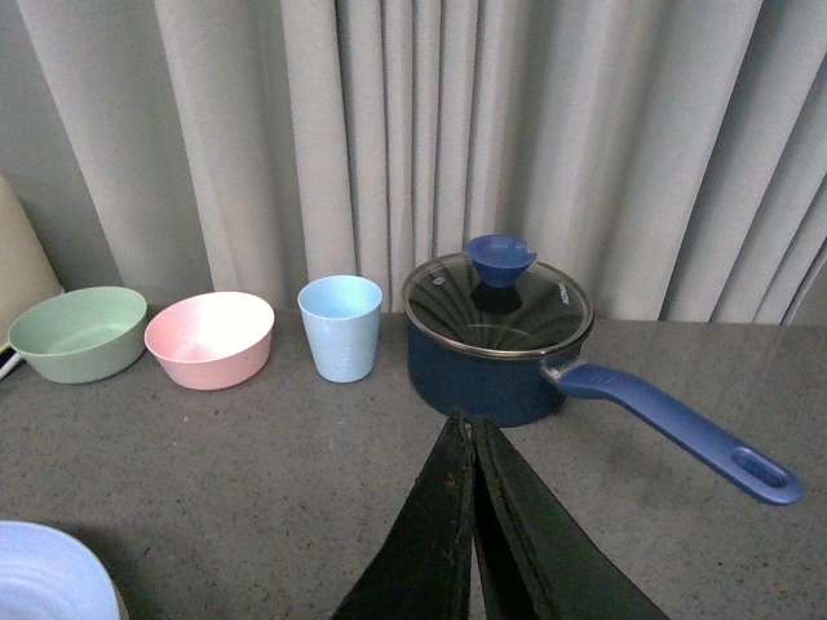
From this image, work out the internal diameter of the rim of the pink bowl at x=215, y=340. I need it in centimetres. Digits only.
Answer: 12
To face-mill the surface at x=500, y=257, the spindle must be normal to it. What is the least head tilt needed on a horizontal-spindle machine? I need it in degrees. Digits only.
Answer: 85
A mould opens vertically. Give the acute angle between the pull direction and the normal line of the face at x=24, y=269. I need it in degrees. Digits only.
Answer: 86
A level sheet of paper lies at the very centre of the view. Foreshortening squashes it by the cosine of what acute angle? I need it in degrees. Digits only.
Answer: 59
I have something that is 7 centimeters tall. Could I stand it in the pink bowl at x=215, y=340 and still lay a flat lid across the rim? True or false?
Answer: False.
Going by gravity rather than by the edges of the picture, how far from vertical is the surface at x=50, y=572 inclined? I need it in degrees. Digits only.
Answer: 41
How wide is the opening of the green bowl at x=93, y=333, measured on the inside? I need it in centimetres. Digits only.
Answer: 11
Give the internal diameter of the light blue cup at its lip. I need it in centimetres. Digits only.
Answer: 8
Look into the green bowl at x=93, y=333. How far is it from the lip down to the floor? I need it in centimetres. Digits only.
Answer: 4
